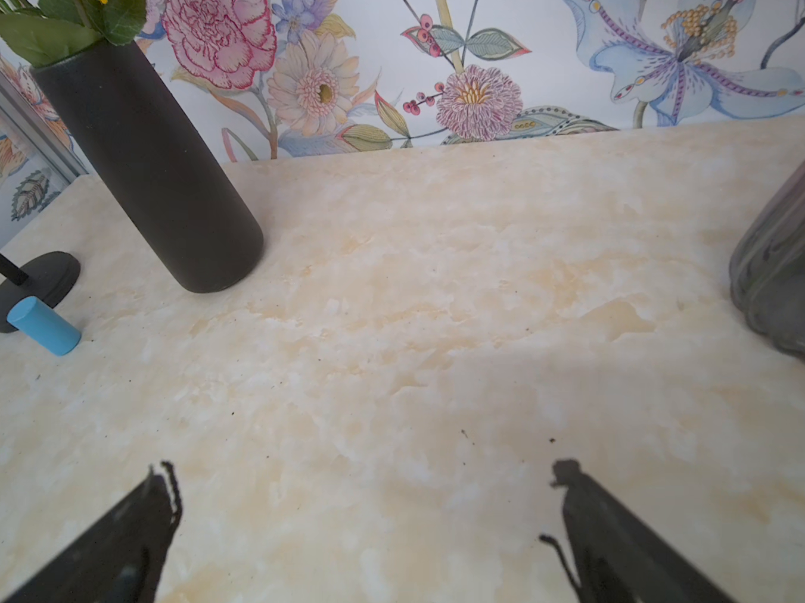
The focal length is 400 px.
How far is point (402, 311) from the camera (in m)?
0.32
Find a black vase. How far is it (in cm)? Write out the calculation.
Position in the image: (130, 125)
Endpoints: (111, 192), (198, 133)
Apparent span = sqrt((198 - 111)**2 + (192 - 133)**2) = 105 px
Actual span ~ 8.2 cm
Distance = focal length * actual span / apparent span = 400 * 8.2 / 105 = 31.2 cm
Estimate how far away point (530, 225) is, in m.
0.34
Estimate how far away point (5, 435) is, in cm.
36.4
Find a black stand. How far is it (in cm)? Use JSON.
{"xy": [47, 277], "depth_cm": 49.0}
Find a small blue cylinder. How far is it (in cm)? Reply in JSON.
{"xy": [31, 316], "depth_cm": 38.0}
